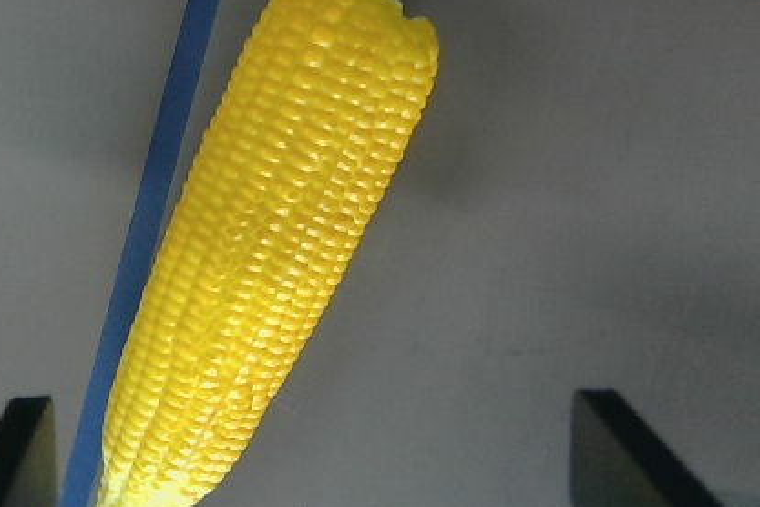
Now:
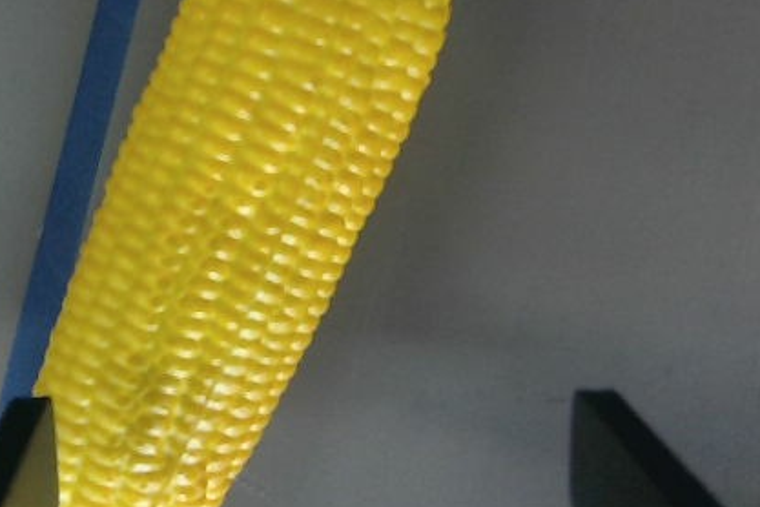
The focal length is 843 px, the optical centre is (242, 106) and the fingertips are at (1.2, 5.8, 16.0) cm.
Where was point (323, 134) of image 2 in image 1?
[337, 160]
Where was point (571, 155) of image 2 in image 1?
[534, 168]
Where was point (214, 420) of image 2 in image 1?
[258, 354]
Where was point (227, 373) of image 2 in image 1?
[268, 323]
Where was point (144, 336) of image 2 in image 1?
[210, 295]
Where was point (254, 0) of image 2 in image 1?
[290, 64]
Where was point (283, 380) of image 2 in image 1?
[308, 328]
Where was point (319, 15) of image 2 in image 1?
[336, 77]
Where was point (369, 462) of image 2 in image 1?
[374, 389]
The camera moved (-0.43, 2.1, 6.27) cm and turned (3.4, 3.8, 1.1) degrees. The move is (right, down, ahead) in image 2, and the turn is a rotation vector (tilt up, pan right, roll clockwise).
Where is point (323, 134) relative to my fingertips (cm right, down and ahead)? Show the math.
Match in image 1: (337, 160)
Lens distortion: small
With the camera's turn undone = (337, 160) rotated by (-3.4, -3.8, -1.1) degrees = (283, 209)
Parallax in y = 209 − 134 = 75 px
Pixels from centre = 209 − 106 = 103 px
Depth = (focal length × move down − pixels from centre × move ahead) / parallax = (843 × 2.1 − 103 × 6.27) / 75 = (1770.3 − 645.81) / 75 = 1124.49 / 75 = 15.0 cm
Right of the camera = (x − centre x) × depth / focal length = (323 − 242) × 15.0 / 843 = 1.4 cm
Down from the camera = (y − centre y) × depth / focal length = (134 − 106) × 15.0 / 843 = 0.5 cm
Offset = (right, down, depth) − fingertips = (1.4, 0.5, 15.0) − (1.2, 5.8, 16.0) = (0.2, -5.3, -1.0) cm
Between the fingers? no
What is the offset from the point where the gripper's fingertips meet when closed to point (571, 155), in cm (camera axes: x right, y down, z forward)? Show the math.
Match in image 1: (534, 168)
Lens distortion: small
With the camera's turn undone = (534, 168) rotated by (-3.4, -3.8, -1.1) degrees = (476, 212)
Parallax in x = 476 − 571 = -95 px
Pixels from centre = 476 − 242 = 234 px
Depth = (focal length × move right − pixels from centre × move ahead) / parallax = (843 × (-0.43) − 234 × 6.27) / (-95) = (-362.49 − 1467.18) / (-95) = -1829.67 / (-95) = 19.3 cm
Right of the camera = (x − centre x) × depth / focal length = (571 − 242) × 19.3 / 843 = 7.5 cm
Down from the camera = (y − centre y) × depth / focal length = (155 − 106) × 19.3 / 843 = 1.1 cm
Offset = (right, down, depth) − fingertips = (7.5, 1.1, 19.3) − (1.2, 5.8, 16.0) = (6.3, -4.7, 3.3) cm
Between the fingers? no
